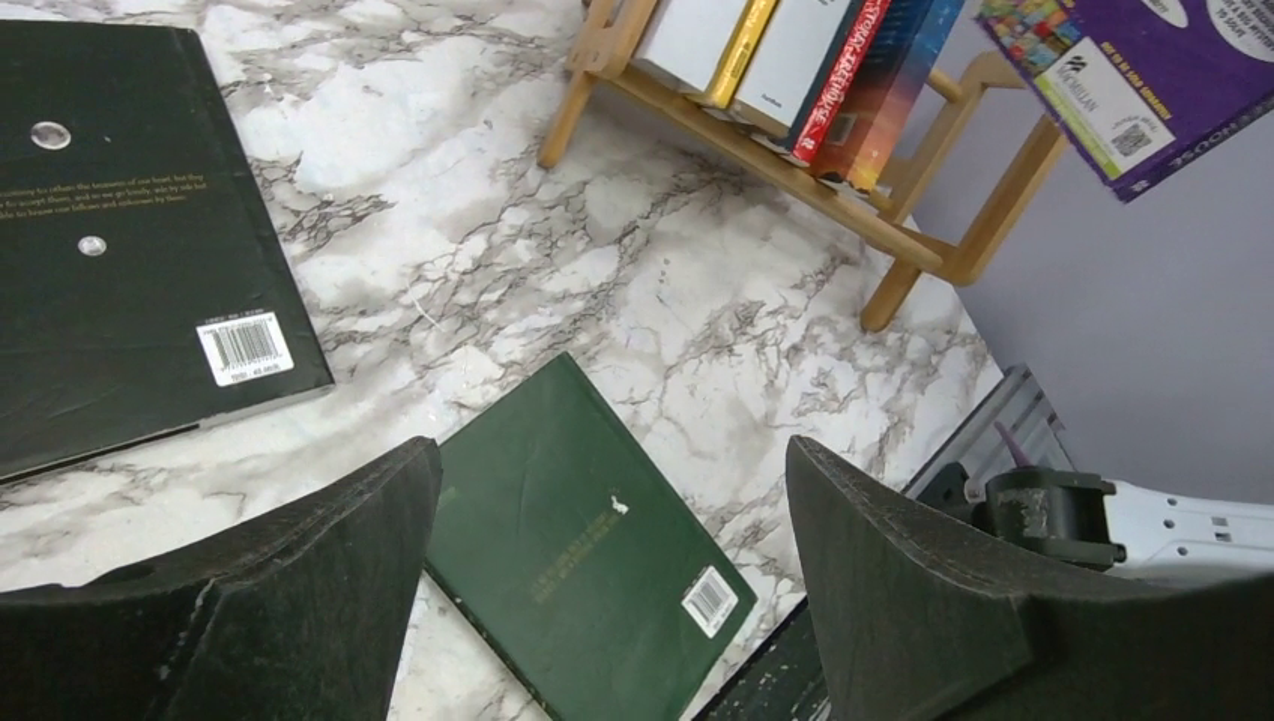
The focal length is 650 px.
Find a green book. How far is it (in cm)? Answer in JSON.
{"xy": [586, 558], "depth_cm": 38.8}
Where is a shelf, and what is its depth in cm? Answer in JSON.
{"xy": [902, 242], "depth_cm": 54.1}
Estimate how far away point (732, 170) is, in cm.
59.5
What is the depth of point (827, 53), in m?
0.427
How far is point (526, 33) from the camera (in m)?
0.512
